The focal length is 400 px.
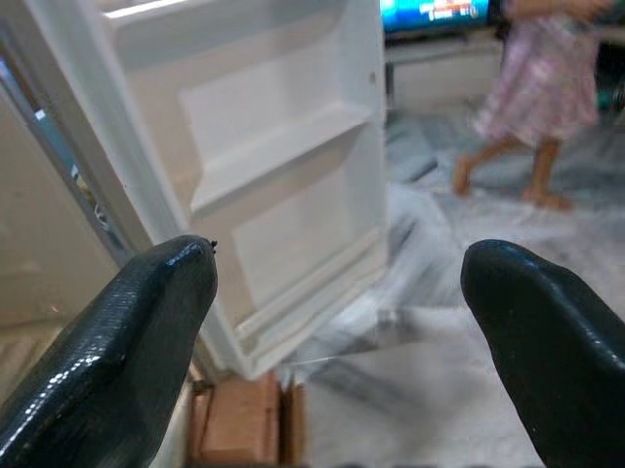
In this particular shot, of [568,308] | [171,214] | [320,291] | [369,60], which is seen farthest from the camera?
[320,291]

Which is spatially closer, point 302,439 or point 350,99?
point 350,99

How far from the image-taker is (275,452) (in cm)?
76.8

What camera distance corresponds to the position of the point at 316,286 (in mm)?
713

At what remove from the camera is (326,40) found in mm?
545

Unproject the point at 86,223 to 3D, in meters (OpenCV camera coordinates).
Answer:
(-0.248, -0.012, 0.430)

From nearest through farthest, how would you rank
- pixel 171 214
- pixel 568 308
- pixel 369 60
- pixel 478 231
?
pixel 568 308 → pixel 171 214 → pixel 369 60 → pixel 478 231

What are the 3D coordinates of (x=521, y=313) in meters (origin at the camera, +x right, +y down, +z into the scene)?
(0.042, 0.016, 0.080)

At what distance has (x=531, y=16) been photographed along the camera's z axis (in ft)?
3.30

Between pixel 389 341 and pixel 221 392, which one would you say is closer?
pixel 221 392

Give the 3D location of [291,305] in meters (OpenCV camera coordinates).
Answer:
(-0.040, 0.124, 0.690)

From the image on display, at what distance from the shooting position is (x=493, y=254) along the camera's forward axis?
0.09 metres

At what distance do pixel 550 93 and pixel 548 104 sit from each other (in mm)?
38

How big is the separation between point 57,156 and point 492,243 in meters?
0.44

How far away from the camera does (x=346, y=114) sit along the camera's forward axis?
59.8cm

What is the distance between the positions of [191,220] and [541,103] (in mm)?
1091

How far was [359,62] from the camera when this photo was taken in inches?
22.22

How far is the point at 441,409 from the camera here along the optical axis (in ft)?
2.86

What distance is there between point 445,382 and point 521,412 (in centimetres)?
92.5

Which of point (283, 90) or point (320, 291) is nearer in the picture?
point (283, 90)

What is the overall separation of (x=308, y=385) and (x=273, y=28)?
766mm

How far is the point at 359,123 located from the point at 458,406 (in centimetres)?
66.5

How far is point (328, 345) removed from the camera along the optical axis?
1.02m
